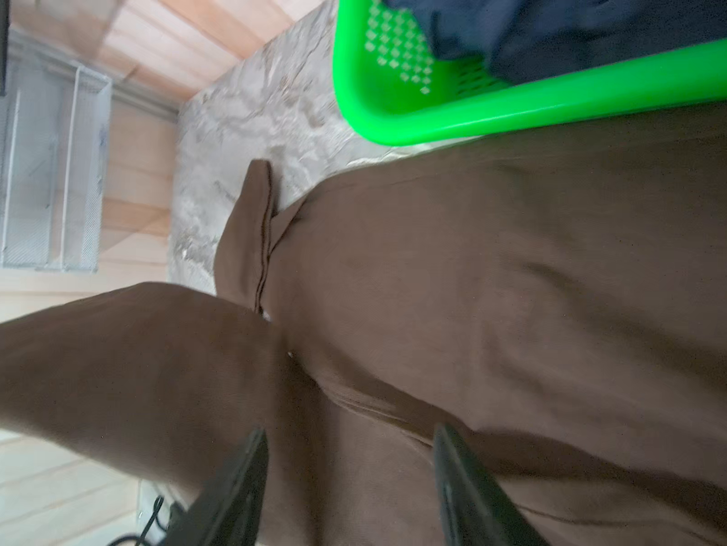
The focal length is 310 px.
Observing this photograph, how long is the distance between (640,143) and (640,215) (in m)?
0.039

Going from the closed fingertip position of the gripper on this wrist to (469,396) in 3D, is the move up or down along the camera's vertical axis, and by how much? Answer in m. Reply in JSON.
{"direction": "down", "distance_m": 0.037}

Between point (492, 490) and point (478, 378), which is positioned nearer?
point (492, 490)

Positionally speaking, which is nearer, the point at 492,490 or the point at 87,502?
the point at 492,490

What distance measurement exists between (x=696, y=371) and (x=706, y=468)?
0.145 feet

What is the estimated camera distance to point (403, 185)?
0.919 ft

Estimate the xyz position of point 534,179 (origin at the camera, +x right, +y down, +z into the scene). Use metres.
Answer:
(0.116, -0.060, 0.214)

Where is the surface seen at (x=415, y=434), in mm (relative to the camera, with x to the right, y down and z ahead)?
(40, 119, 246)

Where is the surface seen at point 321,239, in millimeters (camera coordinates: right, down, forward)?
(-49, -36, 342)

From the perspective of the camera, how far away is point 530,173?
21.5 centimetres

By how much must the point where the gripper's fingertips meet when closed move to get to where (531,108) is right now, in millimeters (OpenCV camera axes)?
(76, -113, 35)

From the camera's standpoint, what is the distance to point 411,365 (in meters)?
0.266

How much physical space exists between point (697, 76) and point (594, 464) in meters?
0.188

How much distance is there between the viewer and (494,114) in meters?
0.139

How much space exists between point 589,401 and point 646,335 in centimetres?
4.7

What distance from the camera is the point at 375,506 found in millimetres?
283

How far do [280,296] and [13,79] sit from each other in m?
0.531

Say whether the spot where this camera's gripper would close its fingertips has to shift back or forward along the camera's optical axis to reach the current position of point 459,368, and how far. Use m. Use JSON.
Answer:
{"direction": "forward", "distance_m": 0.145}

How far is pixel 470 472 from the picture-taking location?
74mm

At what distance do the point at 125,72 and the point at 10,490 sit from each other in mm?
770

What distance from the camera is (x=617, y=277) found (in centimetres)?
18.6

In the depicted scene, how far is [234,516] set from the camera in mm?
68

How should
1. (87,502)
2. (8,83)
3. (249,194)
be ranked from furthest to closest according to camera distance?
(87,502), (8,83), (249,194)

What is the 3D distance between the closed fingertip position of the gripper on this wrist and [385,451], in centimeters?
21.1

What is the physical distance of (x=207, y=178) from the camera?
542 millimetres

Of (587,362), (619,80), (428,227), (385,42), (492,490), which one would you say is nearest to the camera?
(492,490)

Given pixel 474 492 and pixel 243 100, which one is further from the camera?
pixel 243 100
